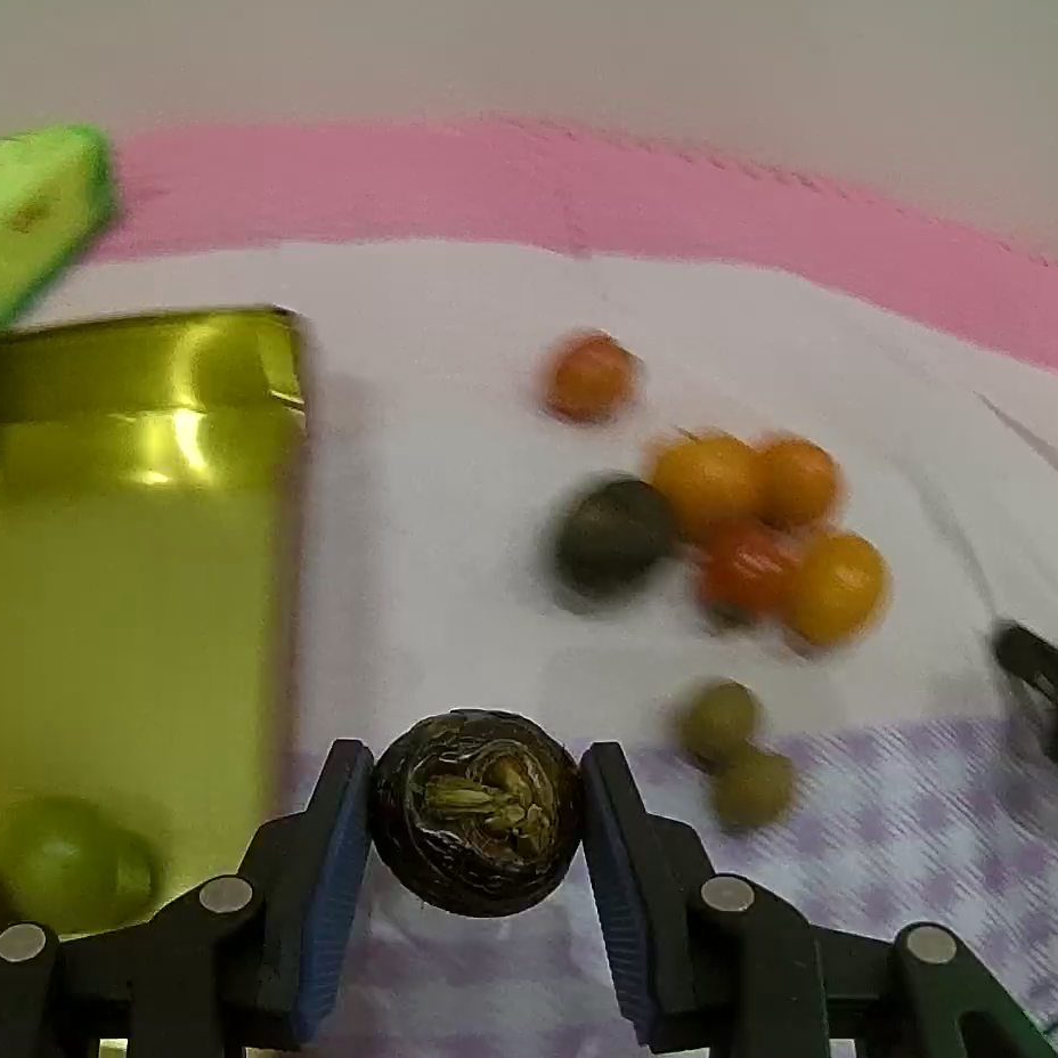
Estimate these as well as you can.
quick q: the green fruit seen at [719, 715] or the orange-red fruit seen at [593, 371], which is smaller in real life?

The green fruit.

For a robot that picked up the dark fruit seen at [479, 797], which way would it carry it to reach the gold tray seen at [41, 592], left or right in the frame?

Left.

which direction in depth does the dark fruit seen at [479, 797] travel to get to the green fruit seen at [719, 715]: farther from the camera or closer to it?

Farther.

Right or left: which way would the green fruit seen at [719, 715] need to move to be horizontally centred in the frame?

Left.

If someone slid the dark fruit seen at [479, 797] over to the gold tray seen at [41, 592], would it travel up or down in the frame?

Up.

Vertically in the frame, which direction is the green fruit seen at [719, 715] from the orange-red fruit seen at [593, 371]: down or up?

Down.

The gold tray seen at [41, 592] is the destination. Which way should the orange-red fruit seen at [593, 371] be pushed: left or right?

Left.

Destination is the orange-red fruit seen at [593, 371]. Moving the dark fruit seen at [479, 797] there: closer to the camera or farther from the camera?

Farther.

